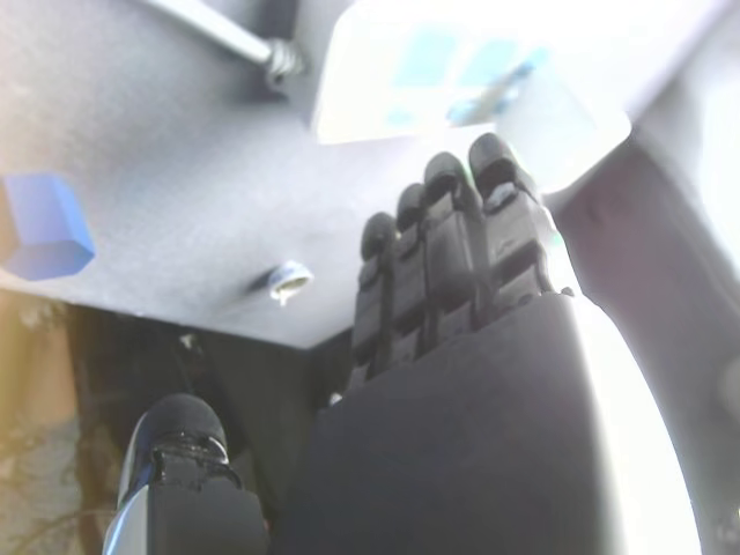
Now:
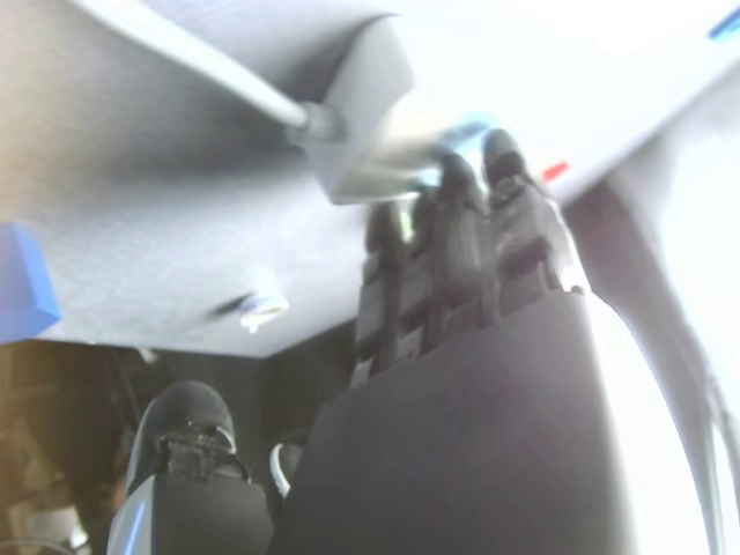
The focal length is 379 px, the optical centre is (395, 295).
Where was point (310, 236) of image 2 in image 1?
[320, 200]
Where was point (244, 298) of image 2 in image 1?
[272, 272]
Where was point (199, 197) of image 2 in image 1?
[205, 151]
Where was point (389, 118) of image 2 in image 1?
[340, 34]
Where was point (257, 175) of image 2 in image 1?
[252, 127]
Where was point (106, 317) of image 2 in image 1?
[147, 285]
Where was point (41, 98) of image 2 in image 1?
[57, 50]
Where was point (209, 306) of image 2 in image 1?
[241, 280]
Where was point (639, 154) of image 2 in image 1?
[665, 103]
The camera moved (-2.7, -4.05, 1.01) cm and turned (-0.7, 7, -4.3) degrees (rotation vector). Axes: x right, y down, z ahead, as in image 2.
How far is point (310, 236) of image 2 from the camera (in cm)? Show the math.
Match in image 1: (320, 200)
Lens distortion: small
Without the rotation = (320, 200) rotated by (0.7, -7, 4.3) degrees = (278, 185)
Shift in y = 185 - 236 = -51 px
Pixels from centre = 185 - 295 = -110 px
Depth = (focal length * move down - pixels from centre * move ahead) / shift = (379 * (-4.05) - (-110) * 1.01) / (-51) = (-1534.95 - (-111.1)) / (-51) = -1423.85 / (-51) = 27.9 cm
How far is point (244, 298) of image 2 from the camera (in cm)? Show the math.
Match in image 1: (272, 272)
Lens distortion: small
Without the rotation = (272, 272) rotated by (0.7, -7, 4.3) degrees = (221, 255)
Shift in y = 255 - 298 = -43 px
Pixels from centre = 255 - 295 = -40 px
Depth = (focal length * move down - pixels from centre * move ahead) / shift = (379 * (-4.05) - (-40) * 1.01) / (-43) = (-1534.95 - (-40.4)) / (-43) = -1494.55 / (-43) = 34.8 cm
